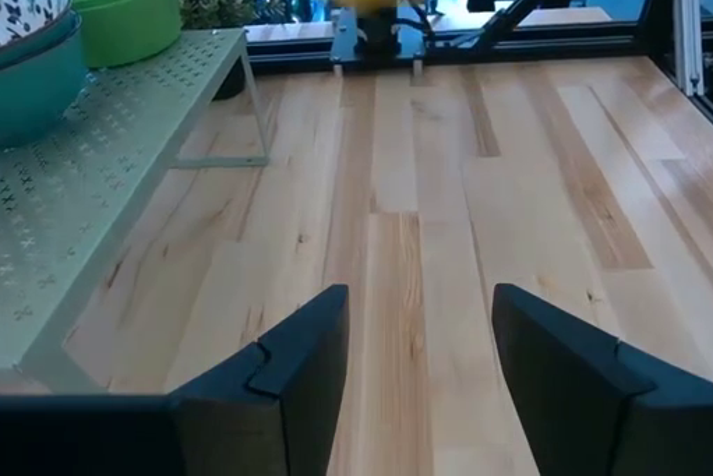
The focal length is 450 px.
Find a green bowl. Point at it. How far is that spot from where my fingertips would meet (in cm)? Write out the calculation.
Where the fingertips would meet: pixel (424, 308), depth ≈ 11.0 cm
Green bowl: pixel (130, 27), depth ≈ 32.2 cm
Forward = object depth - fingertip depth = 32.2 - 11.0 = 21.2 cm
Right of the fingertips ≈ -19.2 cm
Down from the fingertips ≈ -16.5 cm
Total distance = sqrt(forward^2 + right^2 + down^2) = sqrt(21.2^2 + (-19.2)^2 + (-16.5)^2) = 33.0 cm
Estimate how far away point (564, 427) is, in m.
0.074
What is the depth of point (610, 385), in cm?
6.1
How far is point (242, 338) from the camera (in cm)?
31.9
